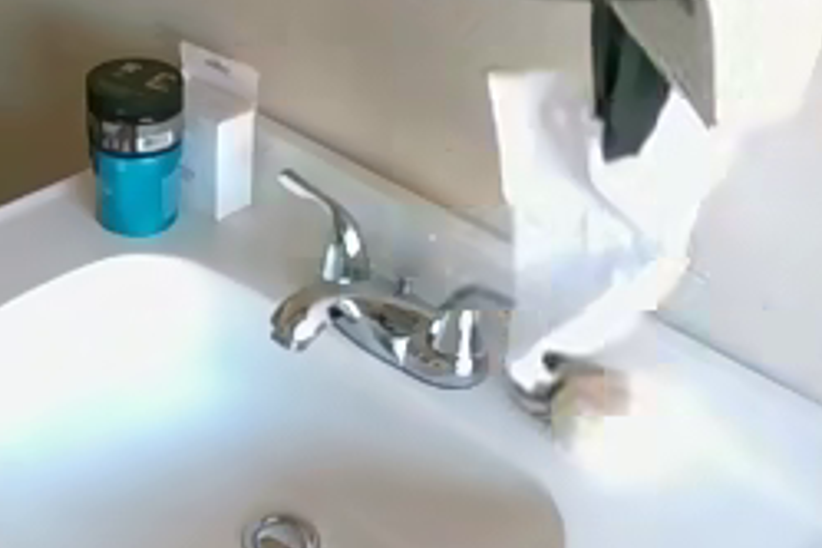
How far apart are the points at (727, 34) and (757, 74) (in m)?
0.024
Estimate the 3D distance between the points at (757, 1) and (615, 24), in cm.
12.0
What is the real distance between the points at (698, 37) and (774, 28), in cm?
3.0
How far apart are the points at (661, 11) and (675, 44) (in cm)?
1.5
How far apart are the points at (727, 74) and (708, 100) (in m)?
0.018
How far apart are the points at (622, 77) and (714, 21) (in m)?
0.121
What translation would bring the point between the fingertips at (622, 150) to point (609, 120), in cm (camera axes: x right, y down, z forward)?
-1.2, -1.2, -2.0
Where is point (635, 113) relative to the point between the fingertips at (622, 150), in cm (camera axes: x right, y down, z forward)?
-0.4, -1.4, -3.4
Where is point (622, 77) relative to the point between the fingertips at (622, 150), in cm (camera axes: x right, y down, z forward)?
-1.5, -2.9, -4.8
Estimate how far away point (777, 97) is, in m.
0.478
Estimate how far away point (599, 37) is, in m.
0.591
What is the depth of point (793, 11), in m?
0.456
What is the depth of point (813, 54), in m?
0.470
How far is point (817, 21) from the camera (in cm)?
46.0
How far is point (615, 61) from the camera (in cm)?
57.9
